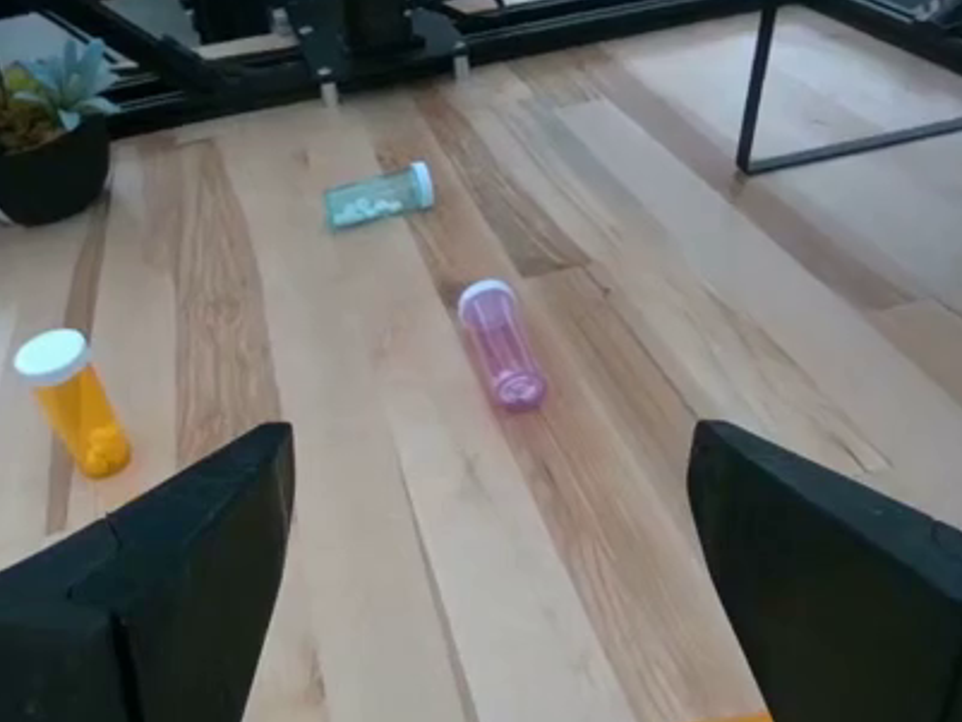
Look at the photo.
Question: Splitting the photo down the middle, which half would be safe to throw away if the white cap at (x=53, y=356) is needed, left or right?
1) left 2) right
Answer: 2)

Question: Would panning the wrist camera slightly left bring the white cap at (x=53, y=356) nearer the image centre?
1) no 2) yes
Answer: 2)

